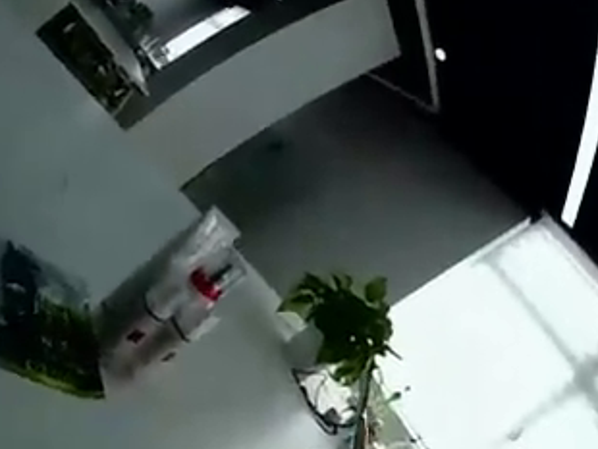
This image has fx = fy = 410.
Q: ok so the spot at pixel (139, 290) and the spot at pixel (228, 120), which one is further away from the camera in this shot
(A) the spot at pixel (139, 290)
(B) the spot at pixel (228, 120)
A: (B) the spot at pixel (228, 120)
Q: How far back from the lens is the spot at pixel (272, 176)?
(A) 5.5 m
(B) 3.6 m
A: (B) 3.6 m
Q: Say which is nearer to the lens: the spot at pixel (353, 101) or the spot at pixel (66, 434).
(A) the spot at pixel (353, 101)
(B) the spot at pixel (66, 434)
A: (B) the spot at pixel (66, 434)
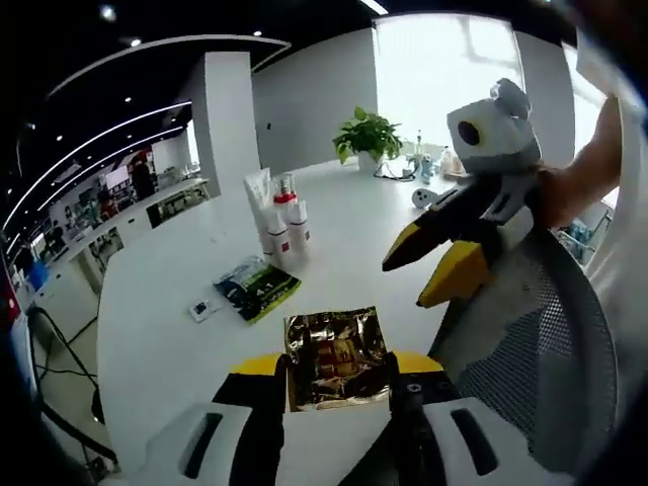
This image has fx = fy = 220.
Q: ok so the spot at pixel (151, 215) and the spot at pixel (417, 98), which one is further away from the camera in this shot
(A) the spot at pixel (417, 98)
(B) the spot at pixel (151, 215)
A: (B) the spot at pixel (151, 215)
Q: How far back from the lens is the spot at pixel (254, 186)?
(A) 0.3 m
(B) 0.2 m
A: (A) 0.3 m
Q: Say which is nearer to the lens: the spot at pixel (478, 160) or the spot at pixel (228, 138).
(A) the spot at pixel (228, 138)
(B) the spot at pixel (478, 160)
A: (B) the spot at pixel (478, 160)
